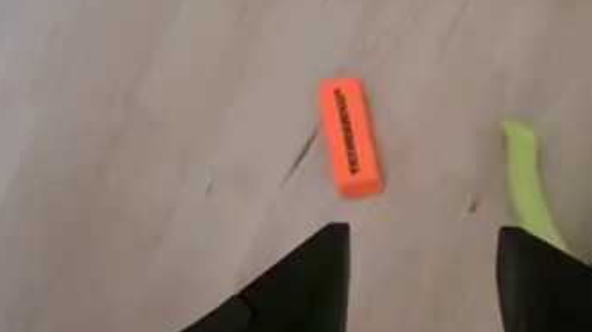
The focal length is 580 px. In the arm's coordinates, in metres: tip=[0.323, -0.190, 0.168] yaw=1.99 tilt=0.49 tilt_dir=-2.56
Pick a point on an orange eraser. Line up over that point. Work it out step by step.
Orange eraser: at (348, 131)
Going straight down, the gripper lands at: (421, 237)
Gap right in the image ≈ -0.034 m
Gap up in the image ≈ 0.051 m
Image right, in the arm's axes = (cos(yaw), sin(yaw)) = (cos(1.99), sin(1.99)) = (-0.407, 0.913)
Image up, in the arm's axes = (-sin(yaw), cos(yaw)) = (-0.913, -0.407)
Move = gap right * image right + gap up * image up = -0.034 * (-0.407, 0.913) + 0.051 * (-0.913, -0.407) = (-0.033, -0.052) m
Goal = tip + move = (0.323, -0.190) + (-0.033, -0.052) = (0.290, -0.242) m
Distance to move = sqrt((-0.033)^2 + (-0.052)^2) = 0.062 m
Lined up already (within 0.02 m)? 0.062 >= 0.02, so no
